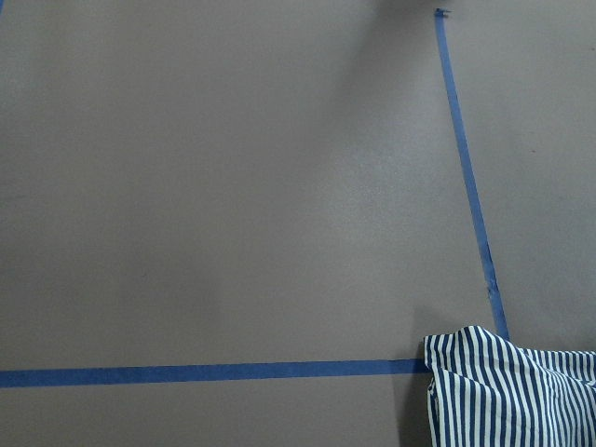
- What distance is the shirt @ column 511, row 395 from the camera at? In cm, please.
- roughly 31.3 cm
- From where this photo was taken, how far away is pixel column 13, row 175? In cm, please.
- roughly 30.7 cm
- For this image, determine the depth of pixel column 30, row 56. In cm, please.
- roughly 34.3 cm
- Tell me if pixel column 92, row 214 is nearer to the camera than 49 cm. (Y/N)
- Y
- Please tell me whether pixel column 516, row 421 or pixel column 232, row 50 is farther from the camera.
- pixel column 232, row 50
